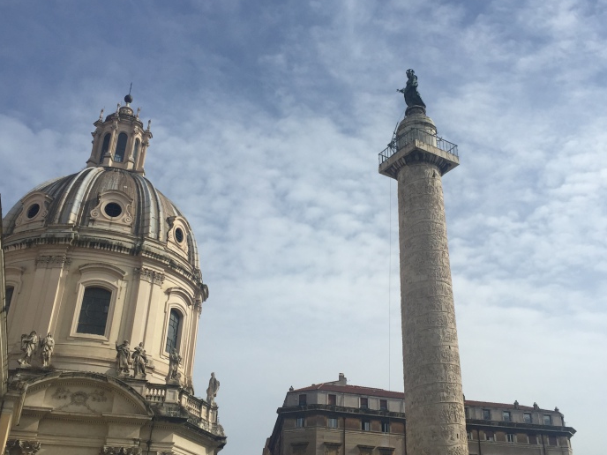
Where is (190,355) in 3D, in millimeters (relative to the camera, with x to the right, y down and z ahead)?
(-6105, 6915, 37350)

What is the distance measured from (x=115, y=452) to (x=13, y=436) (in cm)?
412

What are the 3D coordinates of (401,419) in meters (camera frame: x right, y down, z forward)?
(7.33, 14.28, 51.47)

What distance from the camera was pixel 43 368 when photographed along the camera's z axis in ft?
100

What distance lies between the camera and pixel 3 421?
27434 mm

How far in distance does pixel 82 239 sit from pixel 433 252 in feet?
57.3

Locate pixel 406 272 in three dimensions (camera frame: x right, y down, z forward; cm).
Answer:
(481, 208, 3226)

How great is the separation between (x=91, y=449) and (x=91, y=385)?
2.64 m

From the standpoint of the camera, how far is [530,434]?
178 ft

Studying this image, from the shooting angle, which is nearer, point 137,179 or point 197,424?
point 197,424

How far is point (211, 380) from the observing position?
36.2 m

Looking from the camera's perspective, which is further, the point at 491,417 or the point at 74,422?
the point at 491,417

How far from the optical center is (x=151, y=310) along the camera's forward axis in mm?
34891

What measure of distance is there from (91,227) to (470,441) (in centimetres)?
3318

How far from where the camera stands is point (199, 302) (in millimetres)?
39500

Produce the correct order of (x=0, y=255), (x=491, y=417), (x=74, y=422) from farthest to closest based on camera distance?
(x=491, y=417) > (x=74, y=422) > (x=0, y=255)

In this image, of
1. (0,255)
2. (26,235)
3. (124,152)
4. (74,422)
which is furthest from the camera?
(124,152)

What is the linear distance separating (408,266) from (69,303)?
647 inches

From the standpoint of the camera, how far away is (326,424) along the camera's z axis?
49305 millimetres

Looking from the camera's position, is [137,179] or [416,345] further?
[137,179]

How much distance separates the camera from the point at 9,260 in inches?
1393

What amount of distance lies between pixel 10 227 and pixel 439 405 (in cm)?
2435

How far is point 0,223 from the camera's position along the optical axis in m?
16.3
